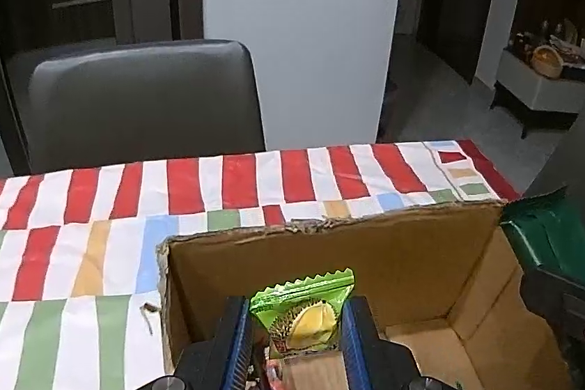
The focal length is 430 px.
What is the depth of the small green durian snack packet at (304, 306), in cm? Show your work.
True size ≈ 2.3 cm
Edges: (299, 279), (315, 352)
Apparent size = √((315 − 299)² + (352 − 279)²) = 75 px
Depth = focal length × true size / apparent size = 430 × 2.3 / 75 = 13.2 cm
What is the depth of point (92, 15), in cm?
275.4
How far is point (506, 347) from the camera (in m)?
0.283
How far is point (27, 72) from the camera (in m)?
2.527
